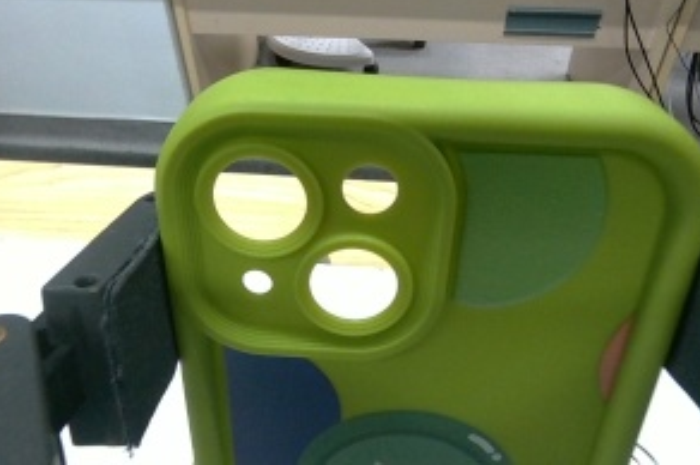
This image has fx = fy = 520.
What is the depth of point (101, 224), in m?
0.311
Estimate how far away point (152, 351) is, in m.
0.073
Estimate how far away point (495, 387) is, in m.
0.076
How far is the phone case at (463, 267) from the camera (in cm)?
7.0
